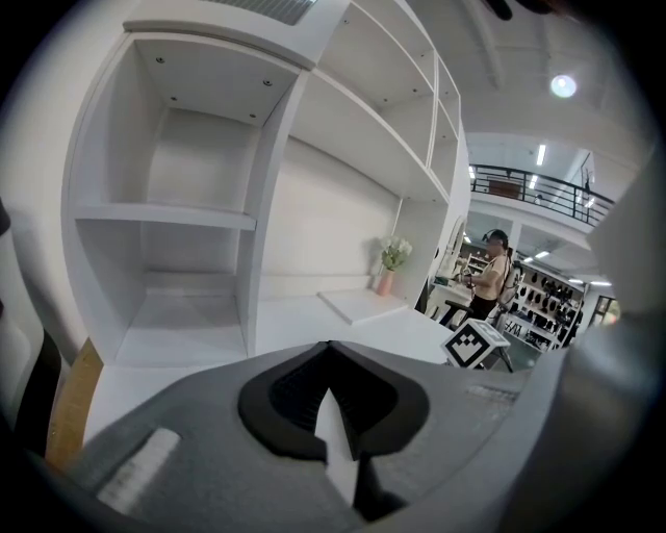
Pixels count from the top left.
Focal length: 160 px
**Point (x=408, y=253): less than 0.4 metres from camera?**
nope

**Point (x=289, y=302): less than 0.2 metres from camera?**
nope

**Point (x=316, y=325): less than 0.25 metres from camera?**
nope

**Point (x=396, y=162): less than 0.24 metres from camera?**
nope

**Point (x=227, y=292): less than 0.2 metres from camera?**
nope

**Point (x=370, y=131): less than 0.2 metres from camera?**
nope

